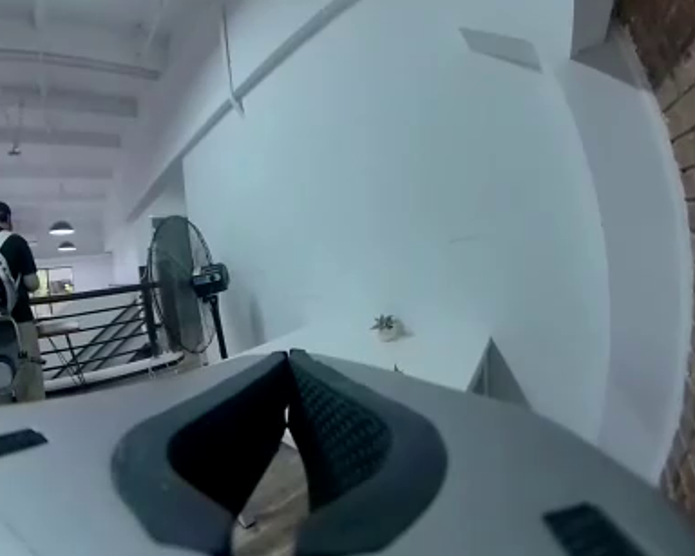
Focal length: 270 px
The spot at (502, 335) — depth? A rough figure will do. 0.81 metres
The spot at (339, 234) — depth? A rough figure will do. 1.09 metres
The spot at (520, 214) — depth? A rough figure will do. 0.72 metres
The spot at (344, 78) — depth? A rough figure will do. 0.91 metres
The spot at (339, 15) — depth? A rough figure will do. 0.84 metres
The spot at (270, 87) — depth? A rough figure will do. 1.16 metres
